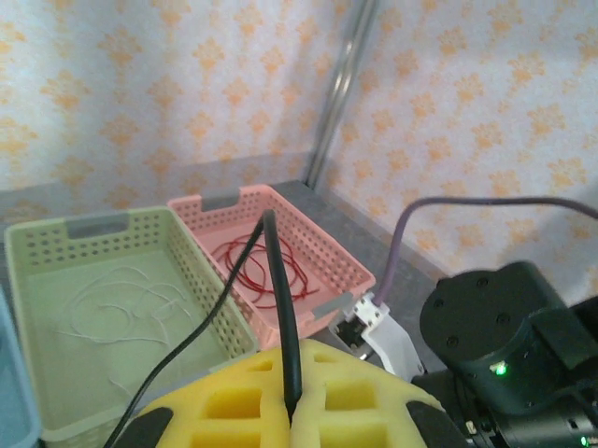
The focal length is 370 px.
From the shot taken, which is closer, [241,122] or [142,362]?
[142,362]

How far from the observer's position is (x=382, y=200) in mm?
864

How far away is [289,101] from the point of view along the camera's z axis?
0.791m

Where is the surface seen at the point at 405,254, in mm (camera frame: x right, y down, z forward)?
(251, 67, 834)

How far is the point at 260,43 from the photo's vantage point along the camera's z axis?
2.161 feet

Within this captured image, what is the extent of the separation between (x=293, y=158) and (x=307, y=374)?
0.862 metres

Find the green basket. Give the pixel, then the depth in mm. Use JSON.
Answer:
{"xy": [210, 281], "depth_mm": 484}

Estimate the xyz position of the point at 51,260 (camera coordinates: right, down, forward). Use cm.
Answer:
(-33.5, 5.0, 50.3)

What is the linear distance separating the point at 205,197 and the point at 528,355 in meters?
0.531

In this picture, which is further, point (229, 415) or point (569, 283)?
point (569, 283)

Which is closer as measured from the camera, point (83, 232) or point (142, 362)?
point (142, 362)

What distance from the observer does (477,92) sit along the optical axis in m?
0.668

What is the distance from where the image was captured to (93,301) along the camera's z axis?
19.29 inches

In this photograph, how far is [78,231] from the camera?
0.503 metres

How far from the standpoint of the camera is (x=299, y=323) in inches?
17.83

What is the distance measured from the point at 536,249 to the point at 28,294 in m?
0.806

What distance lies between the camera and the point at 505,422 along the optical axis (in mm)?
212

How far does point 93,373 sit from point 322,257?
37.3 cm

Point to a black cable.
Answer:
[278,299]
